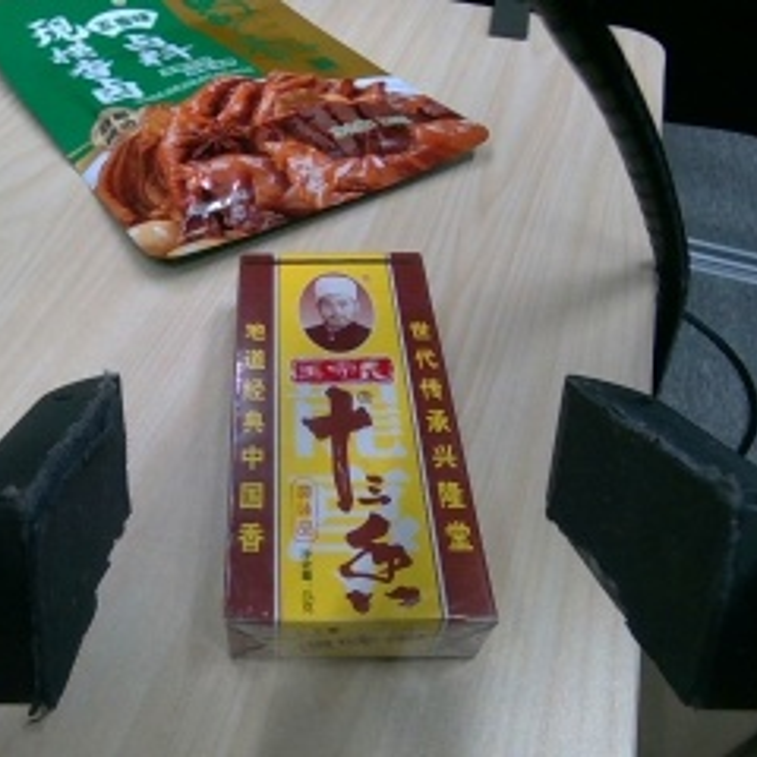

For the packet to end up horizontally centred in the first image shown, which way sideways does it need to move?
right
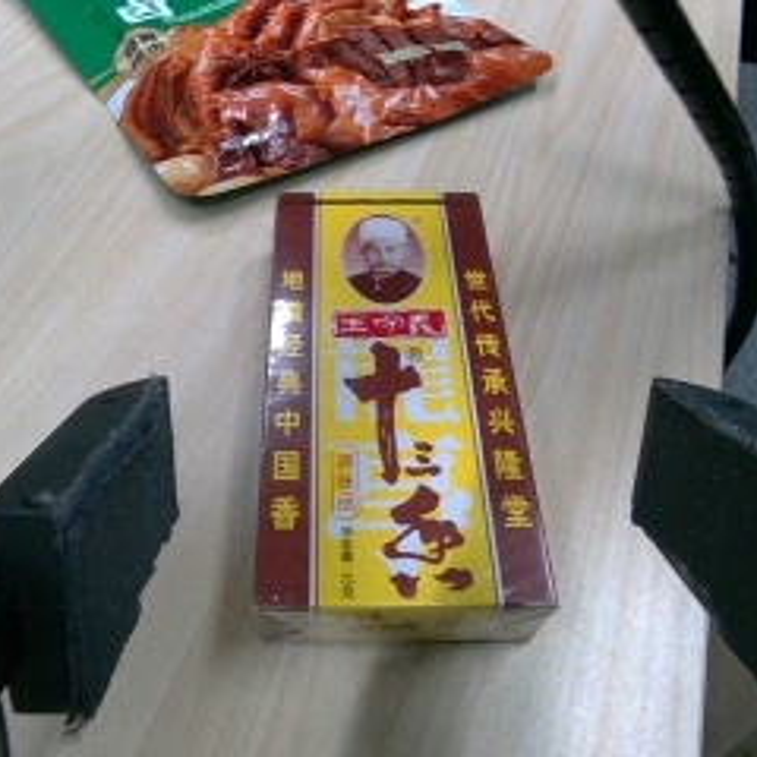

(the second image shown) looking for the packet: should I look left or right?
left
